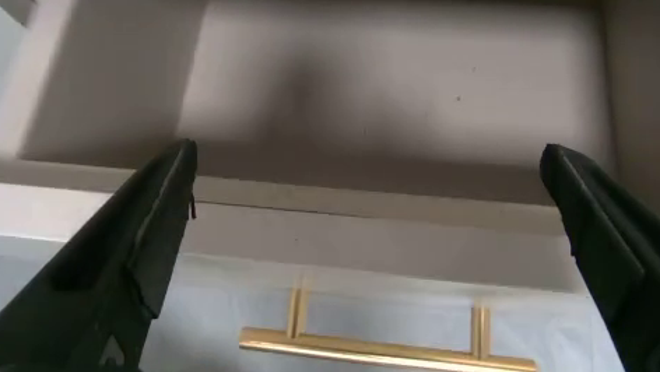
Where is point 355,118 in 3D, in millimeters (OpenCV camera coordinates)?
(22, -56, 380)

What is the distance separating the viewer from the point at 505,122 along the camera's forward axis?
0.37 m

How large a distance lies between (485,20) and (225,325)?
1.693 ft

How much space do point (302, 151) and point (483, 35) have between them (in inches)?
7.19

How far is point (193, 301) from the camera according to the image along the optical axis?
0.68m

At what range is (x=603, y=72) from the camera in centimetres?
37.0

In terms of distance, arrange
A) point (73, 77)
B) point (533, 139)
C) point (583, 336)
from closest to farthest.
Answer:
point (73, 77) < point (533, 139) < point (583, 336)

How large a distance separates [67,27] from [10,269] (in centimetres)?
64.0

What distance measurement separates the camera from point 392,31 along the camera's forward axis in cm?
39.5

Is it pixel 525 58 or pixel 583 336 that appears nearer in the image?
pixel 525 58

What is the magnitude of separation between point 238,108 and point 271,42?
0.216ft

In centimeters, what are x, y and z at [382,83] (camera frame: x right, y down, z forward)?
(4.4, -8.6, 38.5)

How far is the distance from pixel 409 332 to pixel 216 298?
0.28 metres

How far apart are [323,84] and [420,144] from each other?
0.10 m

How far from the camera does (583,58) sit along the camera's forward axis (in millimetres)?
374

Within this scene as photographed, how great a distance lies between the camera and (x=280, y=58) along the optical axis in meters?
0.40

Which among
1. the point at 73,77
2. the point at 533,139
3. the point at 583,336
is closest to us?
the point at 73,77

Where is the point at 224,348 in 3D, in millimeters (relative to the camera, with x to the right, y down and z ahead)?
(-145, 224, 650)

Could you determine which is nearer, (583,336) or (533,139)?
(533,139)

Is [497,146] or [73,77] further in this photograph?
[497,146]

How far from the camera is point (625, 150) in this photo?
339 mm

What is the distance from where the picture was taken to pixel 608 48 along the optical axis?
0.37 m

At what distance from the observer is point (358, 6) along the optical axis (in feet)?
1.32
